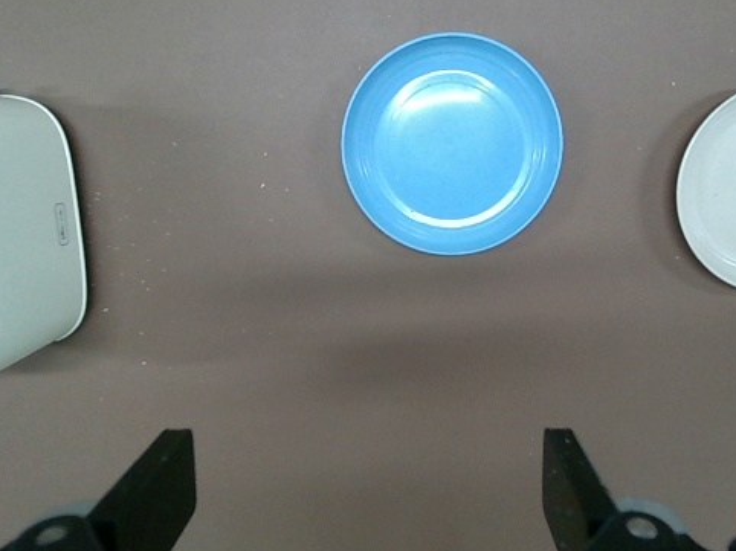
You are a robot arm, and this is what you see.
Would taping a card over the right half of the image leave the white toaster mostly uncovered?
yes
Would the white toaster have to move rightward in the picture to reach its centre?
yes
